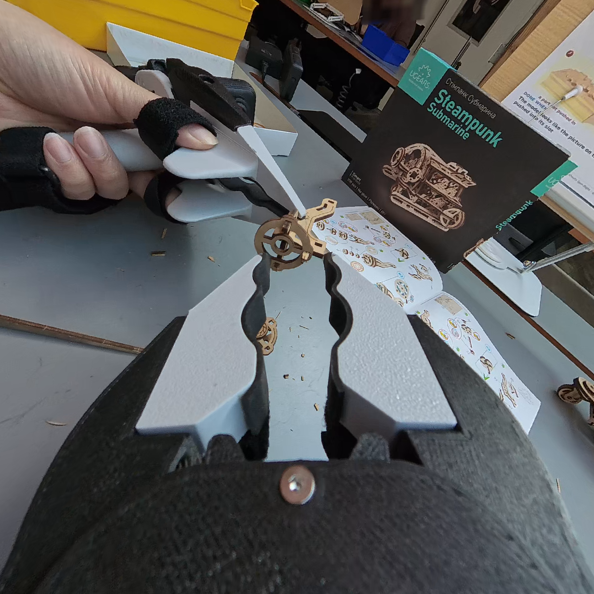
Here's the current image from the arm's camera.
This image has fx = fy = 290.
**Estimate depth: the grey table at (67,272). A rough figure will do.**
182 millimetres

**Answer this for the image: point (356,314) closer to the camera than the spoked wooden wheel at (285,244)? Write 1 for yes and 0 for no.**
1

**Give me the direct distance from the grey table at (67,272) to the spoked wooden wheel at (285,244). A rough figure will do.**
139 millimetres

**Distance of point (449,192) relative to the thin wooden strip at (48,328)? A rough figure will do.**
382 millimetres

